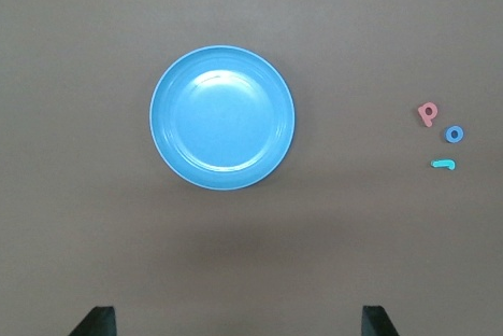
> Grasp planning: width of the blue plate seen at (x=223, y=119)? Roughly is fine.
roughly 20 centimeters
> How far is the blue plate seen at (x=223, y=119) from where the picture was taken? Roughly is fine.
Maybe 59 centimeters.
